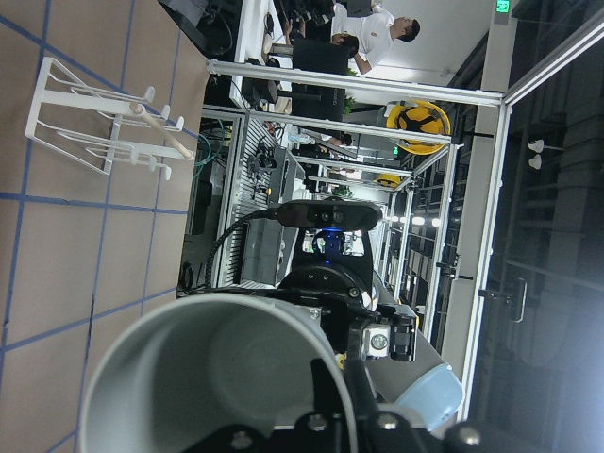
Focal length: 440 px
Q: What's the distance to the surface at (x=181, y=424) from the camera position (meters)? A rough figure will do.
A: About 0.20m.
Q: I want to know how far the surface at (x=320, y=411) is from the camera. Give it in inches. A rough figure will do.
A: 5in, roughly.
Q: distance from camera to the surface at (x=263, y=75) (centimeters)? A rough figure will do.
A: Roughly 143cm from the viewpoint.
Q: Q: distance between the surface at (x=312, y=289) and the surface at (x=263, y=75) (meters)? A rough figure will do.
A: It's about 1.26m.
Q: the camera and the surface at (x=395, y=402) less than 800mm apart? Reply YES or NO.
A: YES.
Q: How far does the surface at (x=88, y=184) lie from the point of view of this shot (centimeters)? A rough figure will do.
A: I'd say 86cm.
